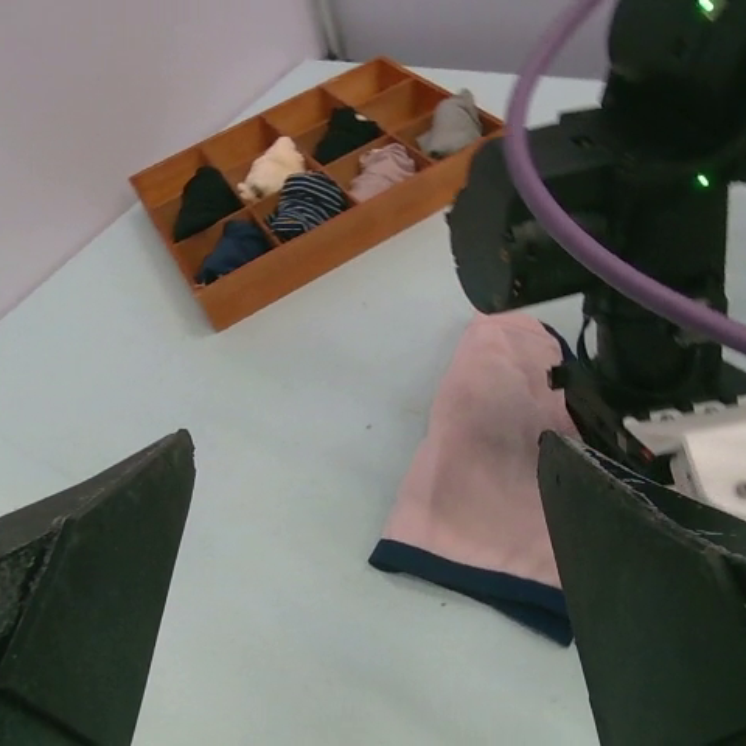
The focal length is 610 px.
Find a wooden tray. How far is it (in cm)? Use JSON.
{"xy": [328, 241], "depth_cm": 55.8}
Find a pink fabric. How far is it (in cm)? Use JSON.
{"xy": [467, 508], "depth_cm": 40.1}
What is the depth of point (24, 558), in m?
0.078
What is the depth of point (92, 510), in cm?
9.7
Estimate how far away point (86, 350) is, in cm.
58.6
